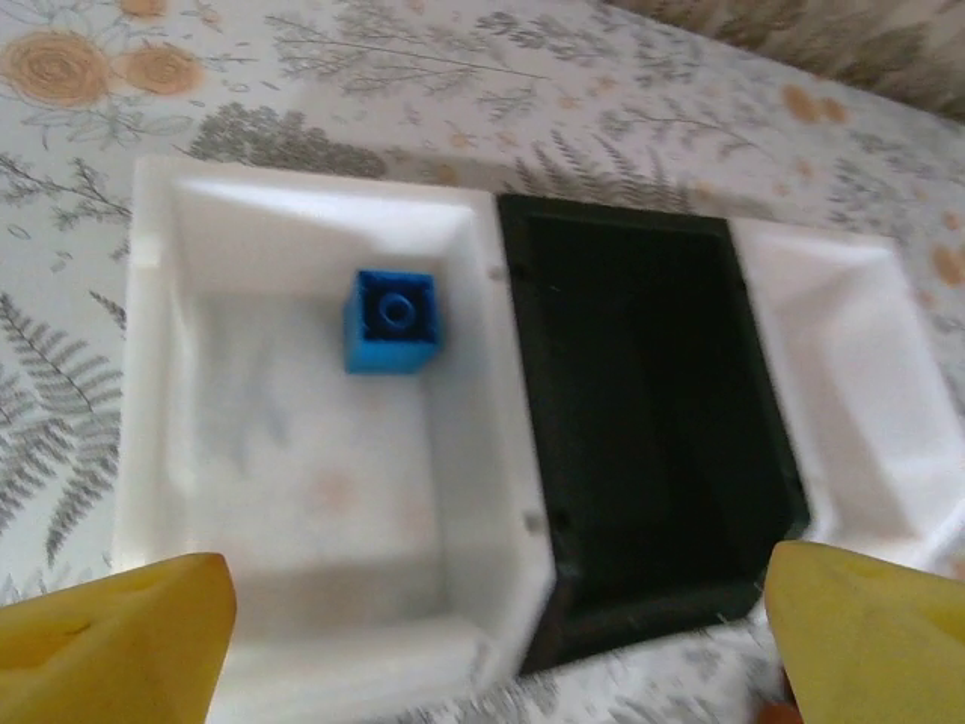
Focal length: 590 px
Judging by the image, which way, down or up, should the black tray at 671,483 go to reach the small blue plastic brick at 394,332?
up
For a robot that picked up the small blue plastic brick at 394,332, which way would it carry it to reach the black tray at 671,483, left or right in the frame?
right
